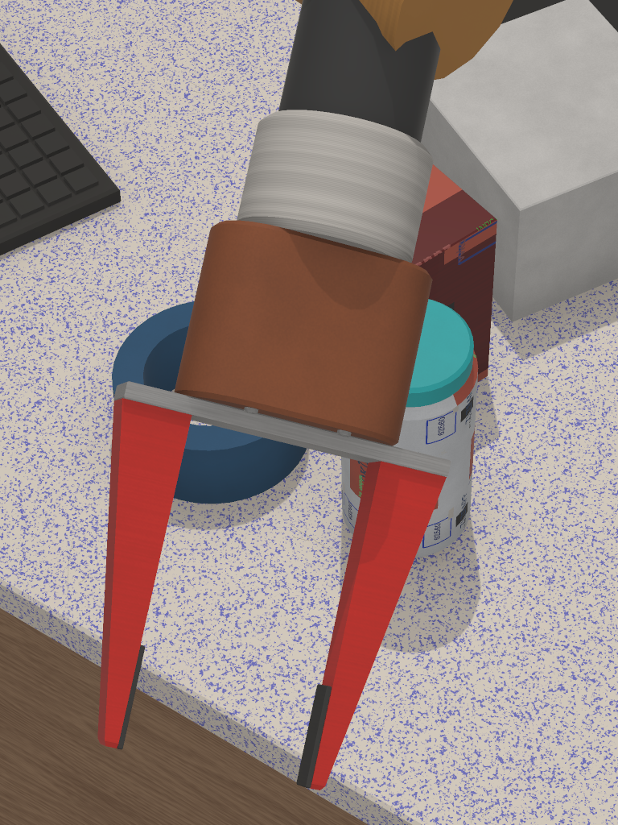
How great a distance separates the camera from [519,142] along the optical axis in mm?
1401

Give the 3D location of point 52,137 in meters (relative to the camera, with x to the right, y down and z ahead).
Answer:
(-0.162, -0.173, 1.524)

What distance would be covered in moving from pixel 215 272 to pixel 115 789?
116.2 centimetres

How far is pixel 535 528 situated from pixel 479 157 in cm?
21.9

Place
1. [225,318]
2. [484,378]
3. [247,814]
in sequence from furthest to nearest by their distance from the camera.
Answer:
[247,814] → [484,378] → [225,318]

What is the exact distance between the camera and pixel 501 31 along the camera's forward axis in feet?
4.797

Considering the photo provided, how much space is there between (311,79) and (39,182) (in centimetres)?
67.6

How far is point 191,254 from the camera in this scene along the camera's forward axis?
1.481m

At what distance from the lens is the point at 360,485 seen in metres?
1.292

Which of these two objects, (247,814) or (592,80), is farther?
(247,814)

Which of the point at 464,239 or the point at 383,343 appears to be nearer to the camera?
the point at 383,343

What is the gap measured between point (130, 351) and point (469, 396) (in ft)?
0.729

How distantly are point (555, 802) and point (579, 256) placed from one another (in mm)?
350

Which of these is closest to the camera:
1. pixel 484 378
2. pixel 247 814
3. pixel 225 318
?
pixel 225 318

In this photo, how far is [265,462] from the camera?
1.344 metres

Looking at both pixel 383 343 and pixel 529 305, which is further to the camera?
pixel 529 305

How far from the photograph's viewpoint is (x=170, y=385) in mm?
1407

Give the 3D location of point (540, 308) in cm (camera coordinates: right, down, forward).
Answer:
(13.8, -6.2, 144.4)

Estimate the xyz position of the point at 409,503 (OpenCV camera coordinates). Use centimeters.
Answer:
(3.6, 3.2, 85.3)

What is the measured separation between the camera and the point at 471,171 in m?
1.410

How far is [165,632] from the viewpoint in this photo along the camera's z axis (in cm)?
130.4

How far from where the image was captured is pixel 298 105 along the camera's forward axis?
0.845 metres

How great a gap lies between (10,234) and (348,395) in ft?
2.229
